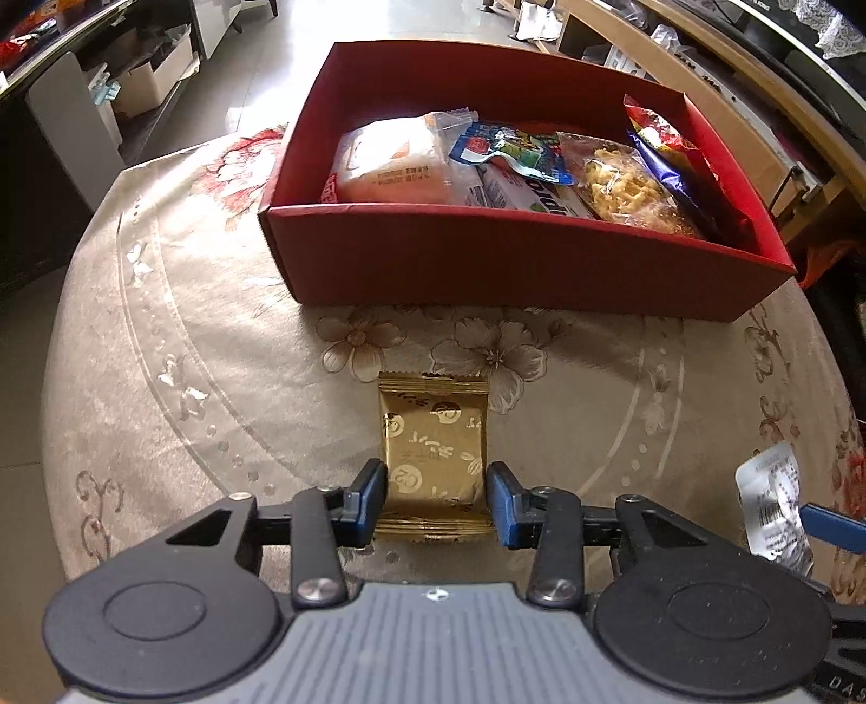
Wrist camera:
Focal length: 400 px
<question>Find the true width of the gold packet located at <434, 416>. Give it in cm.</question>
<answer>about 3.8 cm</answer>
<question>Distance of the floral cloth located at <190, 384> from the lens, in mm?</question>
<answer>about 172 mm</answer>
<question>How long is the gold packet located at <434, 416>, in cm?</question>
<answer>about 6.1 cm</answer>
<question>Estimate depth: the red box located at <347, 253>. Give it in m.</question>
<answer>about 0.154 m</answer>
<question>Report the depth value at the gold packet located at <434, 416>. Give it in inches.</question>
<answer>about 6.0 in</answer>
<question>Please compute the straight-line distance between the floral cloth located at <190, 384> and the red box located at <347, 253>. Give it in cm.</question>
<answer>about 10.2 cm</answer>
